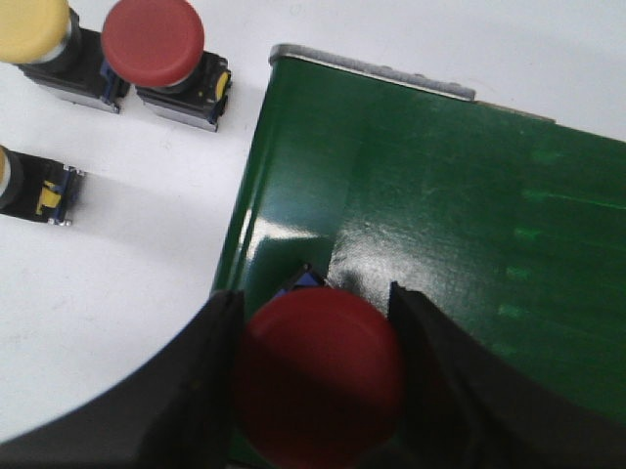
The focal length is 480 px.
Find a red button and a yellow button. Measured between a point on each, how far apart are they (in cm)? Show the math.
Red button: at (153, 38), depth ≈ 18.0 cm
Yellow button: at (33, 24), depth ≈ 18.0 cm
Gap in the image plane ≈ 4.5 cm
Depth gap = 18.0 - 18.0 = 0.0 cm
Total distance = sqrt(gap in the image plane^2 + depth gap^2) = sqrt(4.5^2 + 0.0^2) = 4.5 cm
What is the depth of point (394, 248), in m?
0.180
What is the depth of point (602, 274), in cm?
18.0
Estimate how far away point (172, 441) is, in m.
0.068
